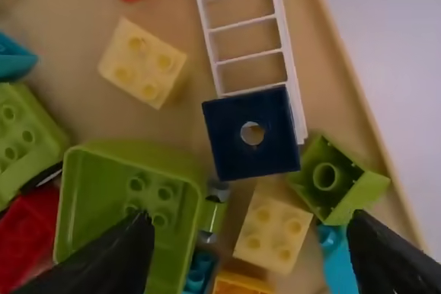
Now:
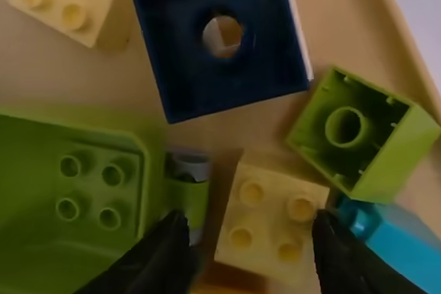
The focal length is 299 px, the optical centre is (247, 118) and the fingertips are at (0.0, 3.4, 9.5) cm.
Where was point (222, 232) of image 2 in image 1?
[239, 238]
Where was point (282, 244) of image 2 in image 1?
[280, 249]
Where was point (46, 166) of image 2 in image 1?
[119, 182]
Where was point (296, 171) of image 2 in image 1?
[292, 202]
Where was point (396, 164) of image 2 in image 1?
[356, 203]
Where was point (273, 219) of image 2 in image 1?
[275, 233]
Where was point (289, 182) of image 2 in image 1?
[287, 210]
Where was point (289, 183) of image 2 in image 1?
[287, 210]
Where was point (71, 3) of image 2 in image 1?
[147, 82]
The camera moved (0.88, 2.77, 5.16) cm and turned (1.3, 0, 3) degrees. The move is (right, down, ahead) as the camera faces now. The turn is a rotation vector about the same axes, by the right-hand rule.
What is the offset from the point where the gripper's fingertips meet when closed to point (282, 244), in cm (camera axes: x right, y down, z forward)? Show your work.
Same point in image 1: (280, 249)
Lens distortion: small
With the camera's turn undone = (280, 249) rotated by (-1.3, 0, -3) degrees = (287, 255)
Disparity in y = 255 - 244 = 11 px
Pixels from centre = 255 - 118 = 137 px
Depth = (focal length · move down - pixels from centre · move ahead) / disparity = (299 · 2.77 - 137 · 5.16) / 11 = (828.23 - 706.92) / 11 = 121.31 / 11 = 11.0 cm
Right of the camera = (x - centre x) · depth / focal length = (282 - 247) · 11.0 / 299 = 1.3 cm
Down from the camera = (y - centre y) · depth / focal length = (244 - 118) · 11.0 / 299 = 4.6 cm
From the fingertips = (right, down, depth) - fingertips = (1.3, 4.6, 11.0) - (0.0, 3.4, 9.5) = (1.3, 1.2, 1.5) cm
If I closed now, would that point be between the fingertips? maybe
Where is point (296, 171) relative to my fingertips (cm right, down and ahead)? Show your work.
Same point in image 1: (292, 202)
Lens distortion: small
With the camera's turn undone = (292, 202) rotated by (-1.3, 0, -3) degrees = (297, 207)
Disparity in y = 207 - 171 = 36 px
Pixels from centre = 207 - 118 = 89 px
Depth = (focal length · move down - pixels from centre · move ahead) / disparity = (299 · 2.77 - 89 · 5.16) / 36 = (828.23 - 459.24) / 36 = 368.99 / 36 = 10.2 cm
Right of the camera = (x - centre x) · depth / focal length = (296 - 247) · 10.2 / 299 = 1.7 cm
Down from the camera = (y - centre y) · depth / focal length = (171 - 118) · 10.2 / 299 = 1.8 cm
From the fingertips = (right, down, depth) - fingertips = (1.7, 1.8, 10.2) - (0.0, 3.4, 9.5) = (1.7, -1.6, 0.7) cm
If I closed now, would that point be between the fingertips? maybe
